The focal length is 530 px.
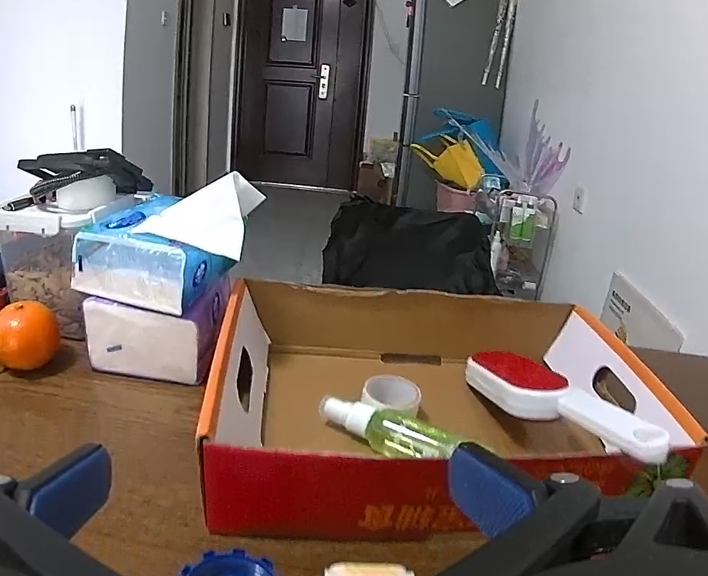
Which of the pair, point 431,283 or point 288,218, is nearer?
point 431,283

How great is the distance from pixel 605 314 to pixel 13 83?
9.587ft

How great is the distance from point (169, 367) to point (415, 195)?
8.894ft

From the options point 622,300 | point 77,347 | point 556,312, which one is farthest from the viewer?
point 622,300

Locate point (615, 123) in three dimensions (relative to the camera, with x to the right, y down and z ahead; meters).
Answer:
(0.852, -0.527, 1.505)

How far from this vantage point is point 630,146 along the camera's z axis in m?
1.416

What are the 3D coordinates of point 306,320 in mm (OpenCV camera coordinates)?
(-42, 29, 470)

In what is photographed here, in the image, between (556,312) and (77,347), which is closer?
(77,347)

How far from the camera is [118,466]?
1.012 ft

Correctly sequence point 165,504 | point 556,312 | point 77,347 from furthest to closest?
1. point 556,312
2. point 77,347
3. point 165,504

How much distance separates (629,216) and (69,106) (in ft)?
8.364

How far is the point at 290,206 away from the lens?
407.5 cm

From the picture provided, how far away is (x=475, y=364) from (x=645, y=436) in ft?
0.626

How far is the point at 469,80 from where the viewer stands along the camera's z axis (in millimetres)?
2782

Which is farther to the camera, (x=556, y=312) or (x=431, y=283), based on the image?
(x=431, y=283)

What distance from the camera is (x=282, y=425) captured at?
1.239ft

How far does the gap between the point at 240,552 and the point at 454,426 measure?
8.49 inches

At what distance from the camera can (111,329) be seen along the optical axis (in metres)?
0.388

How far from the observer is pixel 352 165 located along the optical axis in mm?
4668

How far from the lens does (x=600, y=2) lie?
1555mm

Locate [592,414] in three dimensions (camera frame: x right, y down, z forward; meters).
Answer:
(0.158, 0.079, 0.317)

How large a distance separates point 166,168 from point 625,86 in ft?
8.881

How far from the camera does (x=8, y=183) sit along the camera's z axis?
8.121 ft
